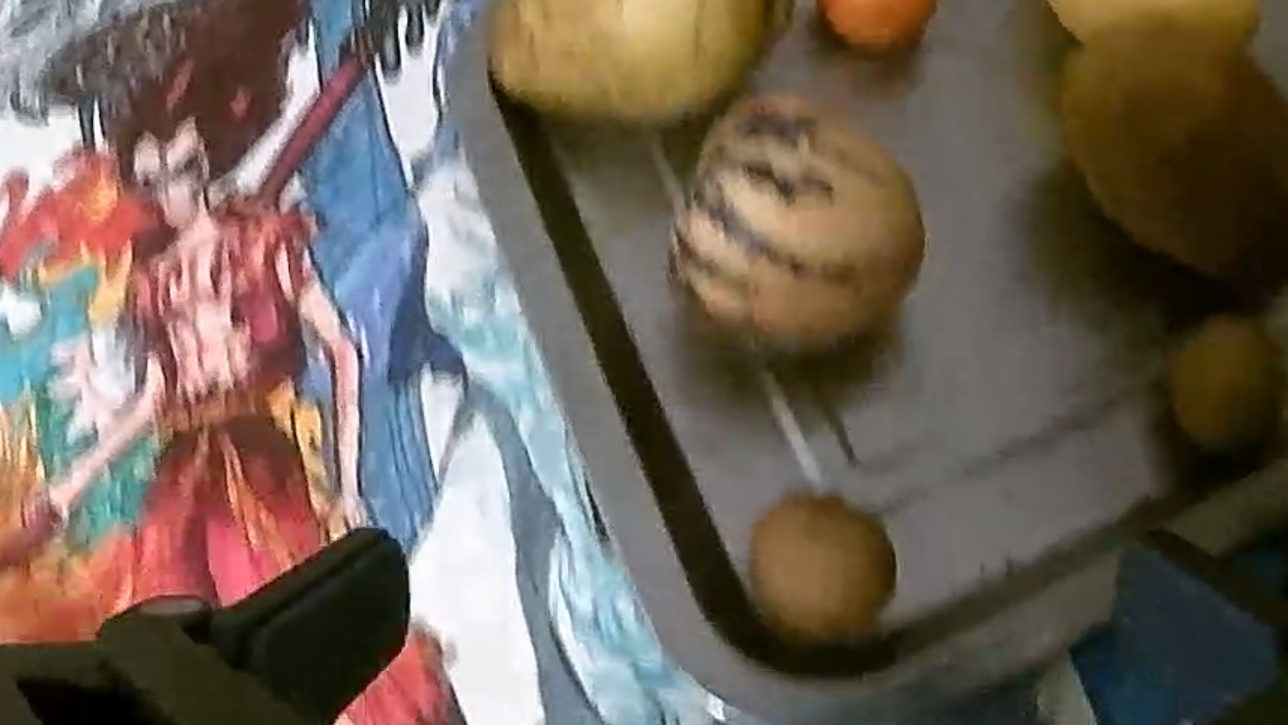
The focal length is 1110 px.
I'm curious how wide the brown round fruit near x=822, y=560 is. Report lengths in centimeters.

2.8 cm

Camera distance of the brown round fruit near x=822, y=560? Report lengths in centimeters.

20.3 cm

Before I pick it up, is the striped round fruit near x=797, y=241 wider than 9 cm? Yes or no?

no

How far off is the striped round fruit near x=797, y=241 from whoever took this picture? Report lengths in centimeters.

20.9 cm

